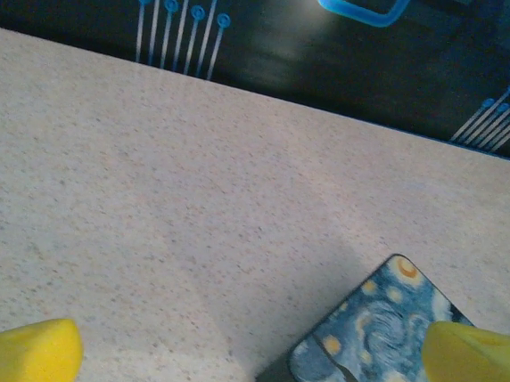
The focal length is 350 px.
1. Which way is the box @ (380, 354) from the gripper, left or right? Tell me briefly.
Right, as far as I can tell.
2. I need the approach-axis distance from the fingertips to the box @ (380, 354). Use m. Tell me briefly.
0.116 metres ahead.
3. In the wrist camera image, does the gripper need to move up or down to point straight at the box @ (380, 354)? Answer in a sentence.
Shift down.
